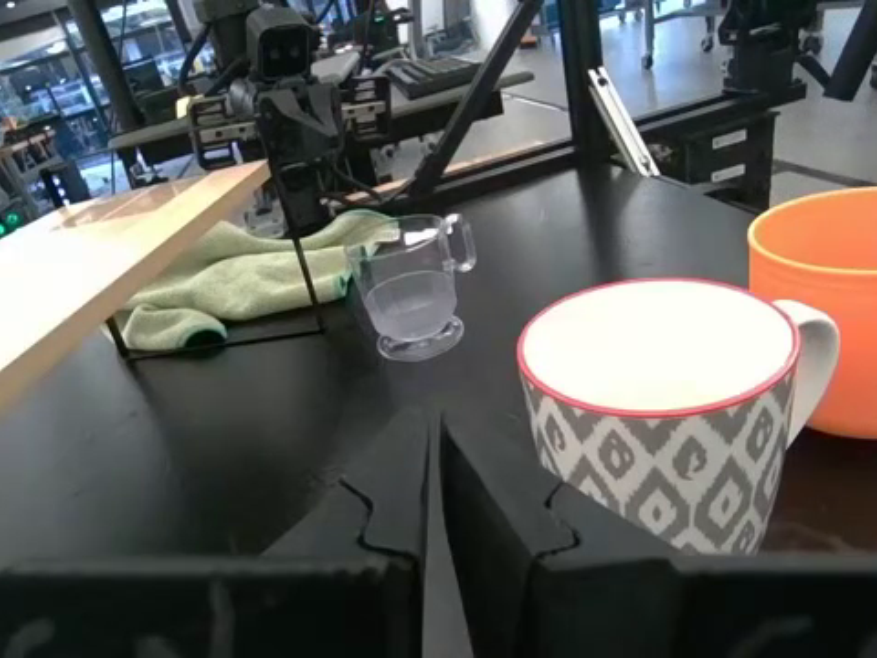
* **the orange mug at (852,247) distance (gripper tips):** 0.280 m.
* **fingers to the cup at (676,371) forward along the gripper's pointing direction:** 0.063 m.
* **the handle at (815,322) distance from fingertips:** 0.167 m.
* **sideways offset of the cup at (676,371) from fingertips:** Right by 0.077 m.
